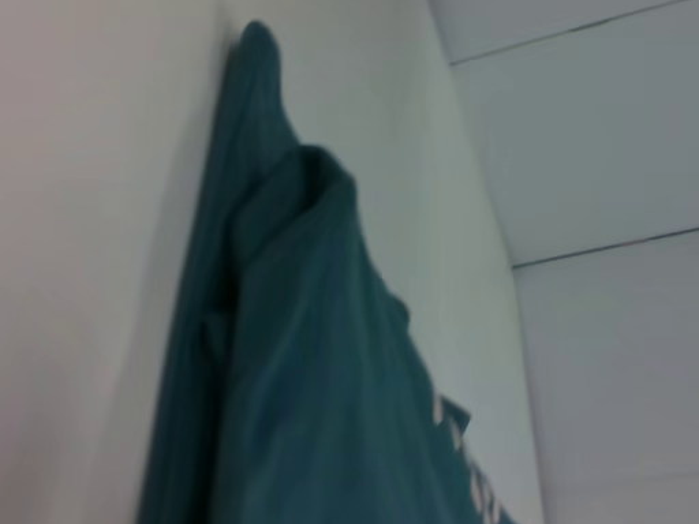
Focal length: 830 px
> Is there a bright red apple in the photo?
No, there isn't.
> How far is pixel x=247, y=472 from me, looking through this camera? Use a full sentence.
Along the camera's viewing axis, pixel x=247, y=472 is 8.1 inches out.
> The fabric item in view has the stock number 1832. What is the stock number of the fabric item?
1832
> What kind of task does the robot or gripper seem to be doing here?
Probably handling or folding cloth
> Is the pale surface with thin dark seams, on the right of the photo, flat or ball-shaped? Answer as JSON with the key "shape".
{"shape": "flat"}
